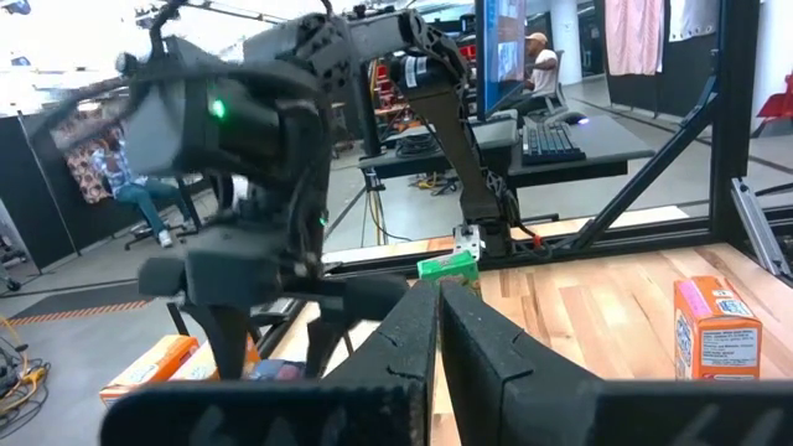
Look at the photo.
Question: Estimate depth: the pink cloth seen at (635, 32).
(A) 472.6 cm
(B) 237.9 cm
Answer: (A)

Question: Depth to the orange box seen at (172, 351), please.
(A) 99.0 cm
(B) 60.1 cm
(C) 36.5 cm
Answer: (C)

